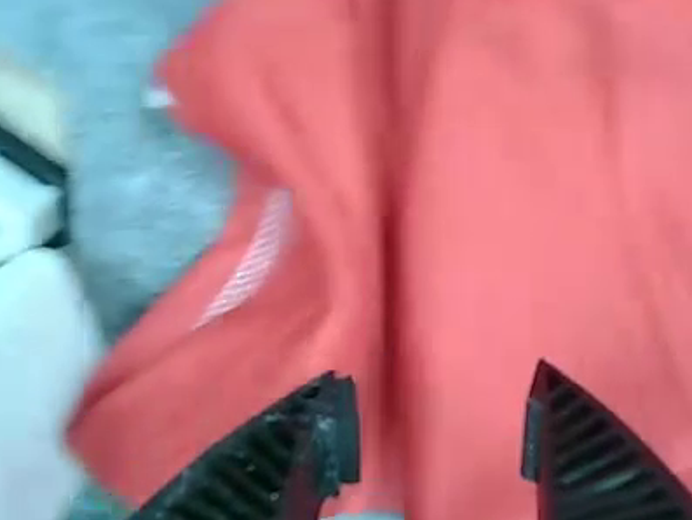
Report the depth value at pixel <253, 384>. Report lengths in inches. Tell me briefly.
From where the picture was taken, pixel <253, 384> is about 7 in away.
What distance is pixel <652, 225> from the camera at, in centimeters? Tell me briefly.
The distance between the lens and pixel <652, 225> is 18 cm.
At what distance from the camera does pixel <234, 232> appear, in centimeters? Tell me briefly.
From the viewpoint of this photo, pixel <234, 232> is 18 cm away.
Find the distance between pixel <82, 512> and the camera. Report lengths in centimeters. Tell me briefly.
The z-distance from the camera to pixel <82, 512> is 23 cm.
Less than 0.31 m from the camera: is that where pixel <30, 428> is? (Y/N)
Y
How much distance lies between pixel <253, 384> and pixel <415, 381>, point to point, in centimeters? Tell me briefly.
The real-world distance between pixel <253, 384> and pixel <415, 381> is approximately 4 cm.
